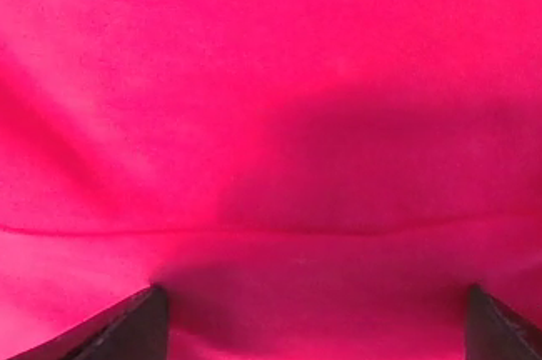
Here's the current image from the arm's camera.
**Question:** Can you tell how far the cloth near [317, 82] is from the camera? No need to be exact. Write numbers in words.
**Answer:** Thirteen centimetres.

